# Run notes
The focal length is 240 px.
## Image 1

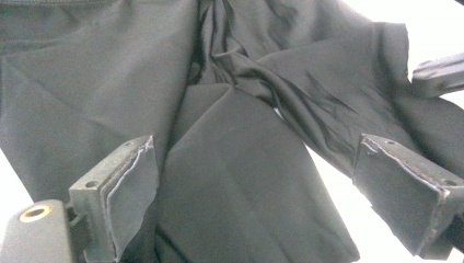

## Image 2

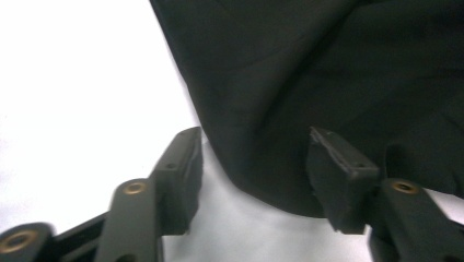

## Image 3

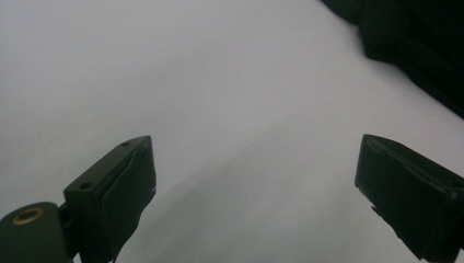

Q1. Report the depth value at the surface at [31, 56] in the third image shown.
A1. Maybe 6.3 in.

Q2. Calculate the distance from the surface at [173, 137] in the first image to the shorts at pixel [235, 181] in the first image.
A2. Around 1.9 in, point to point.

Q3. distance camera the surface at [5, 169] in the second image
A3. Close to 4.0 in.

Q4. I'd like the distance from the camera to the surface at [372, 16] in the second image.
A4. The depth is 5.6 in.

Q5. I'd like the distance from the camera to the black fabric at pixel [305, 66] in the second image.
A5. The depth is 5.2 in.

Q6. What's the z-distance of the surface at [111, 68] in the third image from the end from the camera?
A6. Roughly 6.7 in.

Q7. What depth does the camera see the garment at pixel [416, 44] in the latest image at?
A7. Roughly 7.5 in from the viewpoint.

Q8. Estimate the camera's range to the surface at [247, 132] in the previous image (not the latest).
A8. Roughly 3.9 in.

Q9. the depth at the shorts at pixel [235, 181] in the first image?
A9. Depth: 5.8 in.

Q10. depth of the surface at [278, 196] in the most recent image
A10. Somewhere near 5.4 in.

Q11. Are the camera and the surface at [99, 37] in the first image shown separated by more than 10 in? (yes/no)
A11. no

